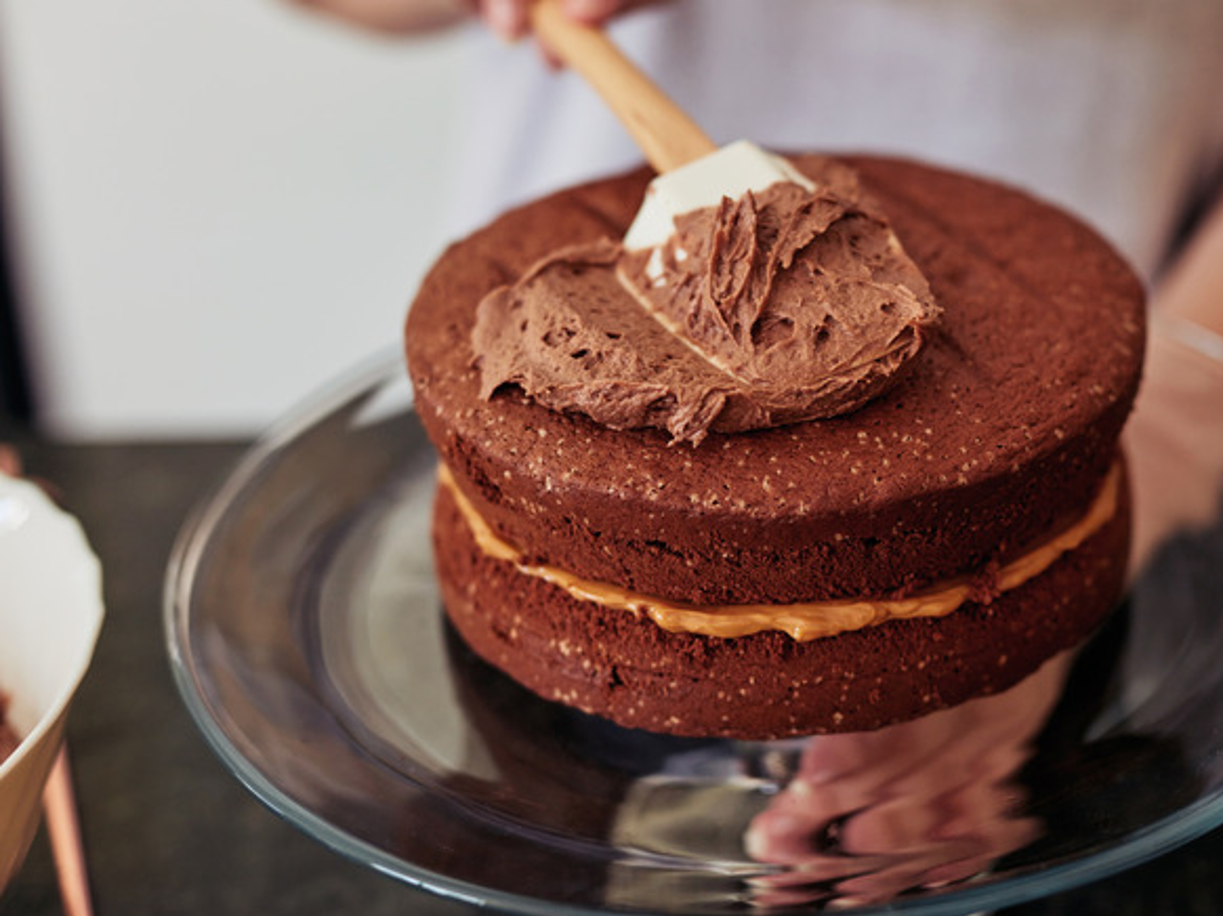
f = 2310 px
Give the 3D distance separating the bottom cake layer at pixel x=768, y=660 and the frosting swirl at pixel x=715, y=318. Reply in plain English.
Roughly 9.7 centimetres.
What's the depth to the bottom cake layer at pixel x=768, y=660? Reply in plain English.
The camera is 64.4 centimetres from the bottom cake layer at pixel x=768, y=660.
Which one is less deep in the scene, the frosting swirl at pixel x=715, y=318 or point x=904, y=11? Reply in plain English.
That's the frosting swirl at pixel x=715, y=318.
